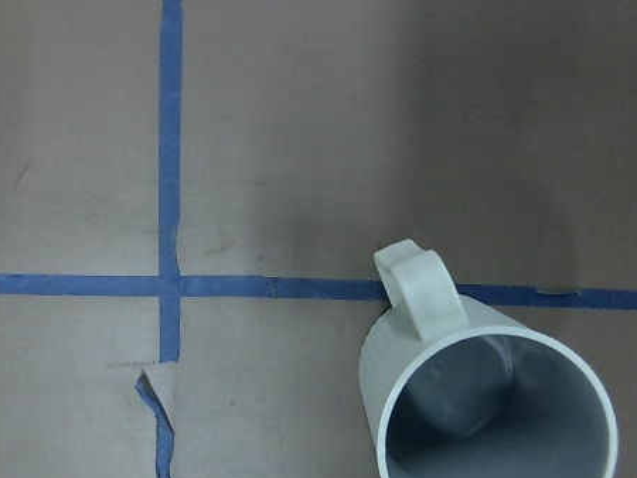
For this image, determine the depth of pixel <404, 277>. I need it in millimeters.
235
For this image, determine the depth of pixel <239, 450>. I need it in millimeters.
319
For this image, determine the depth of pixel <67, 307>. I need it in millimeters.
310
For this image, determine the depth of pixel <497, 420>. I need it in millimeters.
314
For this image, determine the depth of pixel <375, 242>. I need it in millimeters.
314
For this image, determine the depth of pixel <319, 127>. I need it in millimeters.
309
